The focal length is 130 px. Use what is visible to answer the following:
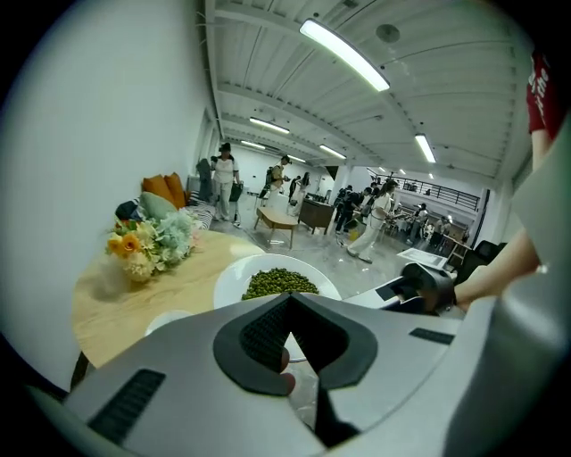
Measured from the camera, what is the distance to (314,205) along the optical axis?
3.028 metres

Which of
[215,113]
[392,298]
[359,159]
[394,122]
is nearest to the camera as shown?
[392,298]

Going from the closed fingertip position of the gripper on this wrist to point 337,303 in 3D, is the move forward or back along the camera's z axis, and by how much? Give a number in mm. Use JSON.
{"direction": "back", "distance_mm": 26}

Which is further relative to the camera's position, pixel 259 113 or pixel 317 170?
pixel 317 170

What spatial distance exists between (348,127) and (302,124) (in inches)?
50.07

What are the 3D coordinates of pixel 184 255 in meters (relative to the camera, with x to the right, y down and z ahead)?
(-0.315, 0.087, 0.349)

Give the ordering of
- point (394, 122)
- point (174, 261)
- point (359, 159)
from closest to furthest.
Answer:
point (174, 261) → point (394, 122) → point (359, 159)

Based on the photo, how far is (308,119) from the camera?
2682 mm

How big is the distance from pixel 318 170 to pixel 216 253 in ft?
17.873

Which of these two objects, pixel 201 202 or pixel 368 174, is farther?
pixel 368 174

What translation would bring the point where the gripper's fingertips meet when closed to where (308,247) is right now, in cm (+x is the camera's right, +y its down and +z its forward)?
(37.2, 31.7, 231.0)

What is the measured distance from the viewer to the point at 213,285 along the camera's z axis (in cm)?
29.0

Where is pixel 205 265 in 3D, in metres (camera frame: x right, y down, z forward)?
(-0.237, 0.111, 0.348)

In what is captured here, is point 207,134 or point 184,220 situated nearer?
point 184,220

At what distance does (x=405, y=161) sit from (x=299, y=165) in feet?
12.085

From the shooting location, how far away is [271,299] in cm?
9.5

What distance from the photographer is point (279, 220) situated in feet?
6.522

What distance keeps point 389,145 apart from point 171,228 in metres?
4.508

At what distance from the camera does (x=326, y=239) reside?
3.071 metres

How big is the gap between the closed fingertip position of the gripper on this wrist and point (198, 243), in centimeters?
47.6

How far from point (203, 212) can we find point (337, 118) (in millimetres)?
3391

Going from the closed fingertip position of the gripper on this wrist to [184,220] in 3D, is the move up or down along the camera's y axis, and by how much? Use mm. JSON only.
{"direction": "up", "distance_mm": 73}

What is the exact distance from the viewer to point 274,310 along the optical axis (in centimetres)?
8.3

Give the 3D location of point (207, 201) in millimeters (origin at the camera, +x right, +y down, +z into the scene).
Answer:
(-1344, -441, 2054)

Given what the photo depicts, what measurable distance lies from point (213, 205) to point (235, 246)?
6.297ft

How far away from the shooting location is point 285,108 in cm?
242.5

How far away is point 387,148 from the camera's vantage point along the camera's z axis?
2.964 metres
